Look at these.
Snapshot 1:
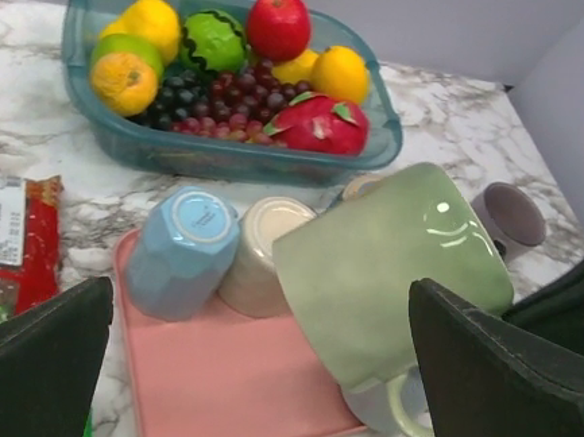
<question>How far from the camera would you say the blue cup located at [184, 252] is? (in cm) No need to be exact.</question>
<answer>The blue cup located at [184, 252] sits about 39 cm away.</answer>
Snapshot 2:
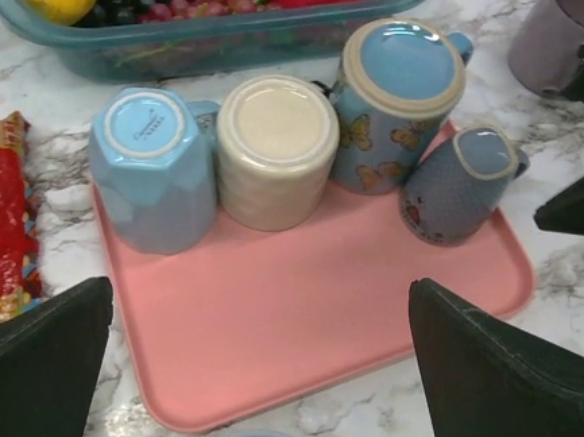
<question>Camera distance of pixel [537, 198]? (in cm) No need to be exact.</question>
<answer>46 cm or so.</answer>
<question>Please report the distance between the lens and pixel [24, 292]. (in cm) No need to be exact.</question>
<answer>Depth: 36 cm.</answer>
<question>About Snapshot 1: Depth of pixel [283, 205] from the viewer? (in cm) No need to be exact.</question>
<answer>I'd say 48 cm.</answer>
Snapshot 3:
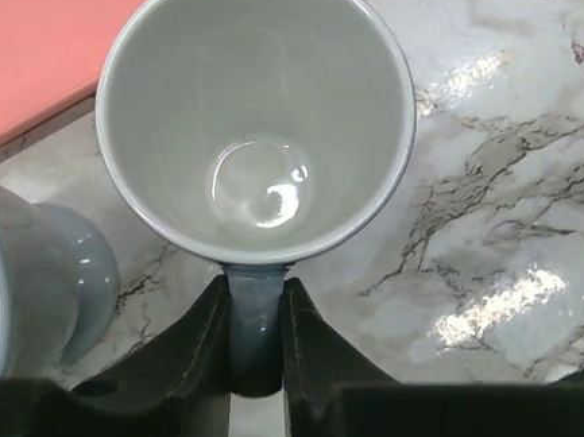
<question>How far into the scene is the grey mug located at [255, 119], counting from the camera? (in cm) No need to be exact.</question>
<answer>Close to 15 cm.</answer>
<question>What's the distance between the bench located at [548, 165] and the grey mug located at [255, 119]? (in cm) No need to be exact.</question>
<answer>About 12 cm, straight-line.</answer>
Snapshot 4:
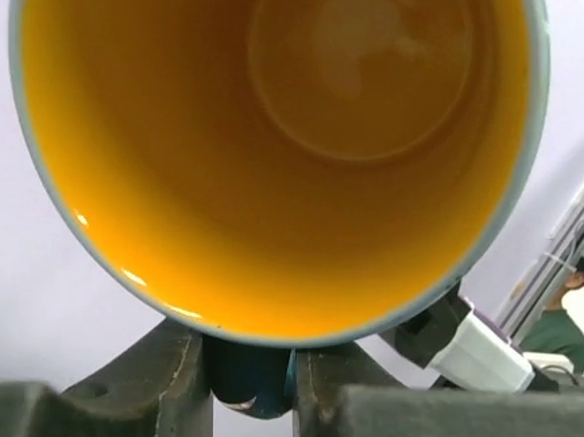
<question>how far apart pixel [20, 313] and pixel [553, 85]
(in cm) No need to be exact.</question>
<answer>approx 77 cm</answer>
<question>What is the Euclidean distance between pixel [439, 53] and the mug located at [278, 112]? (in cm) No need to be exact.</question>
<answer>That's roughly 5 cm.</answer>
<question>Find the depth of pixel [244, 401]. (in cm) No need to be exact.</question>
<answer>It's 12 cm away.</answer>
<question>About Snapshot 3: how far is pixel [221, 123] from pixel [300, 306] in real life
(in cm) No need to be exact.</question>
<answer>6 cm or so.</answer>
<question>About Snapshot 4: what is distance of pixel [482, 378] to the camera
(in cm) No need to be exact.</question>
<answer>42 cm.</answer>
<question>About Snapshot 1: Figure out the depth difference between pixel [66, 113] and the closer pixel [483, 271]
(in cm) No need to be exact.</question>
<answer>It's 32 cm farther away.</answer>
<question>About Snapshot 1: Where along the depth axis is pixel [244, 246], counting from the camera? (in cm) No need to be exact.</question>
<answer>The depth is 44 cm.</answer>
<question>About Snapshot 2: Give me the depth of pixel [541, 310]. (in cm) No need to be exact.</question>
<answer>Somewhere near 41 cm.</answer>
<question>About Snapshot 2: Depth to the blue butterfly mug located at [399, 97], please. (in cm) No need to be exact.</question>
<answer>34 cm from the camera.</answer>
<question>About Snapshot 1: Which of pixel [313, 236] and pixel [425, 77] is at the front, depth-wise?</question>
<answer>Pixel [313, 236] is in front.</answer>
